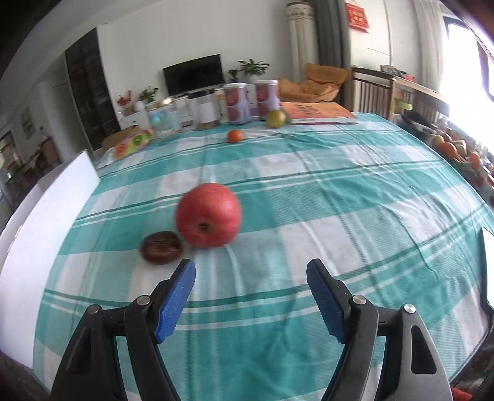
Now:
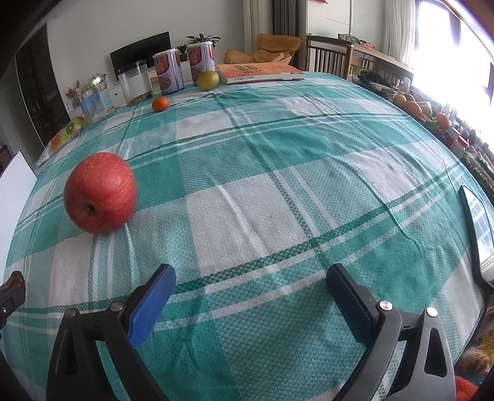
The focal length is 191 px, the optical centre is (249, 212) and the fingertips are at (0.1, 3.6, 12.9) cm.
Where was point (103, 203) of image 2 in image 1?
[222, 225]
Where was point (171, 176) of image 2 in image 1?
[262, 209]
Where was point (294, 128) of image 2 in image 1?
[354, 177]
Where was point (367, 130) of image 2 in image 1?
[409, 180]
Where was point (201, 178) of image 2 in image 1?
[288, 214]
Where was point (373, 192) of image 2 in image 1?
[409, 234]
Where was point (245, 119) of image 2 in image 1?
[315, 165]
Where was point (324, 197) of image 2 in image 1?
[375, 237]
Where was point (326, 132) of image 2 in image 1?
[378, 182]
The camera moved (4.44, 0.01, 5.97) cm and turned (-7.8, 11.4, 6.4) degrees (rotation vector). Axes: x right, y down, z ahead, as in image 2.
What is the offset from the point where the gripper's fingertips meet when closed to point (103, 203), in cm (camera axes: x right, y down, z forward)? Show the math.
In image 1: (222, 225)
Lens distortion: too large to triangulate
Depth by eye ≈ 10.7 cm
Right of the camera ≈ -10.5 cm
Down from the camera ≈ -0.6 cm
From the fingertips = (right, down, depth) − fingertips = (-10.5, -0.6, 10.7) − (0.1, 3.6, 12.9) = (-10.6, -4.2, -2.2) cm
Would the fingertips close on that exact spot? no
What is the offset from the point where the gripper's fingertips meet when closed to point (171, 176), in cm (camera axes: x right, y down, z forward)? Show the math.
In image 1: (262, 209)
Lens distortion: too large to triangulate
Depth by eye ≈ 17.7 cm
Right of the camera ≈ -7.8 cm
Down from the camera ≈ -3.6 cm
From the fingertips = (right, down, depth) − fingertips = (-7.8, -3.6, 17.7) − (0.1, 3.6, 12.9) = (-7.9, -7.2, 4.8) cm
Would the fingertips close on that exact spot? no
